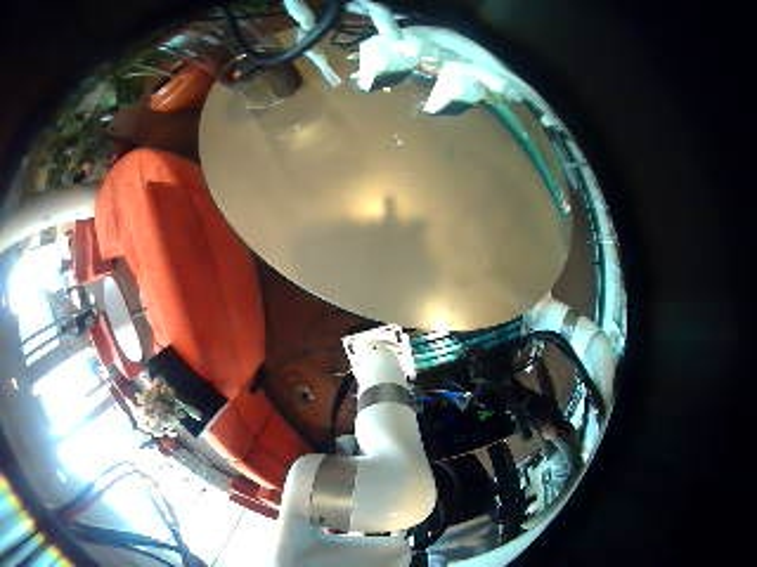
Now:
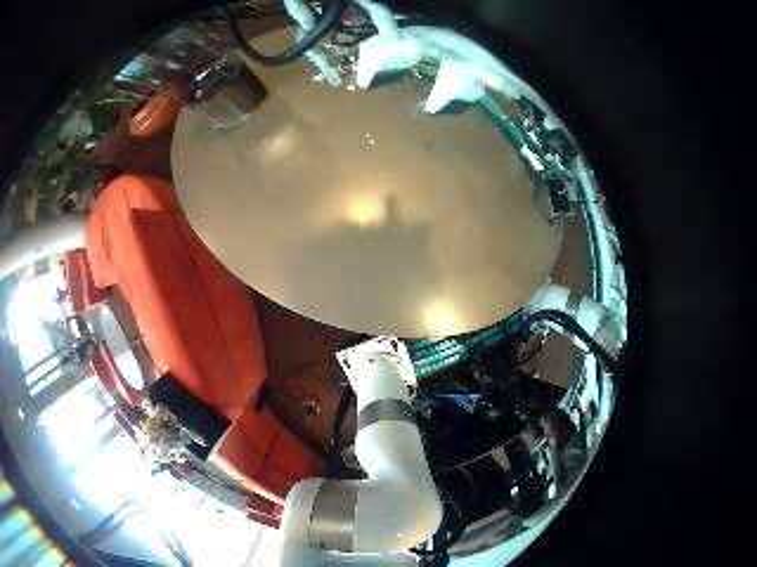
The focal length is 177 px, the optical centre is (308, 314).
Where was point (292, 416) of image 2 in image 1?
[285, 401]
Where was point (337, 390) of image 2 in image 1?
[332, 379]
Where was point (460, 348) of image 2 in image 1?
[457, 347]
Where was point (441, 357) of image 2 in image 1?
[438, 354]
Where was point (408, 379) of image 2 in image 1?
[407, 369]
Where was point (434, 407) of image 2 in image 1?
[427, 402]
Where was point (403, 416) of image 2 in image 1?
[403, 400]
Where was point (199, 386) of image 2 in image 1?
[199, 362]
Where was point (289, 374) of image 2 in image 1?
[287, 359]
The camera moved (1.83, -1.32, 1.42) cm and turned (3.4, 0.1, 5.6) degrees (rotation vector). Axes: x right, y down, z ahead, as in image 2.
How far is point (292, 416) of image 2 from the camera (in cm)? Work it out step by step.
Same point in image 1: (285, 401)
Lens distortion: too large to triangulate
Estimated depth ≈ 135.8 cm
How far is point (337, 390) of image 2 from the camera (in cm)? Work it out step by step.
Same point in image 1: (332, 379)
Lens distortion: small
Without the rotation = (332, 379) rotated by (-3.4, -0.1, -5.6) degrees = (339, 388)
Shift in x = 339 - 337 = 2 px, too small to triangulate
Estimated depth ≈ 117.2 cm
